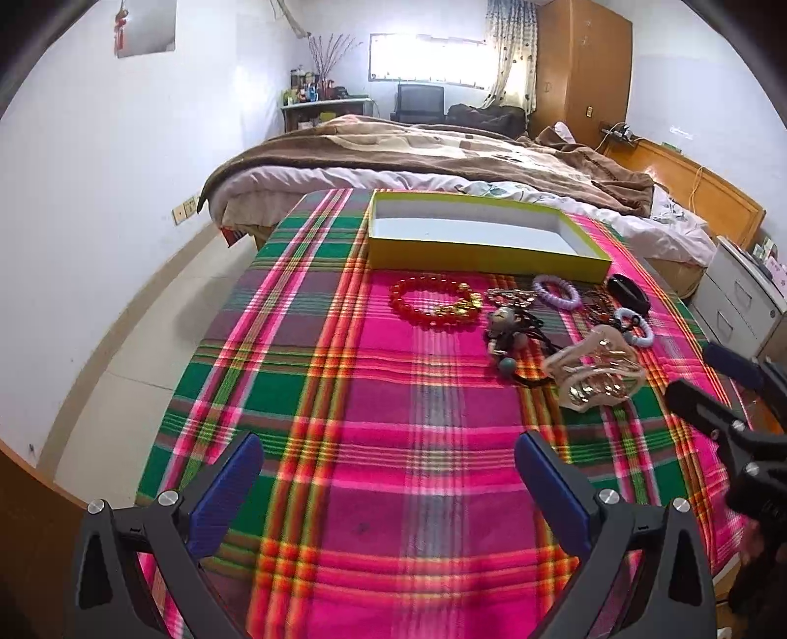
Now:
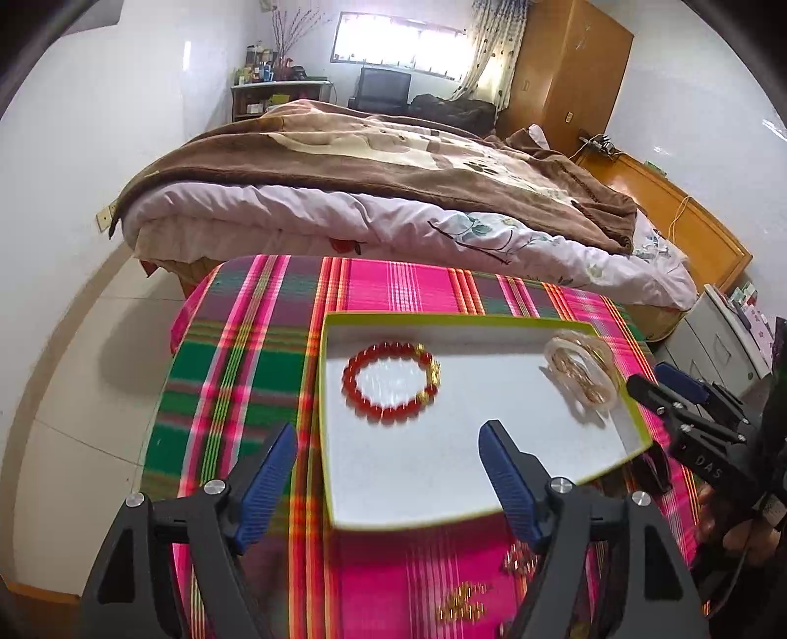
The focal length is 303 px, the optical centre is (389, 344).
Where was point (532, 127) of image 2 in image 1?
[558, 124]
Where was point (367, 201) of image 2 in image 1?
[408, 176]
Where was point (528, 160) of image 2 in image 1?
[554, 154]
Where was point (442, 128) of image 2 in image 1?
[476, 132]
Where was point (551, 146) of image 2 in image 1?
[576, 140]
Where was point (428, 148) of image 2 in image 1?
[460, 145]
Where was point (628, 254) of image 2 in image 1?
[642, 217]
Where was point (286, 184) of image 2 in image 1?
[345, 166]
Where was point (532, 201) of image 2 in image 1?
[550, 179]
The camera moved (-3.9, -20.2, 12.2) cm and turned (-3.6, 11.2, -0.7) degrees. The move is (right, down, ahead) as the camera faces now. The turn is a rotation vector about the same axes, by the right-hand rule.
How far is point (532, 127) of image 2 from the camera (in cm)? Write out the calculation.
Match in image 1: (558, 124)
Lens distortion: too large to triangulate
Depth ≈ 148.3 cm
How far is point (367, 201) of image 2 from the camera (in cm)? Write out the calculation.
Match in image 1: (408, 176)
Lens distortion: too large to triangulate
Depth ≈ 54.8 cm
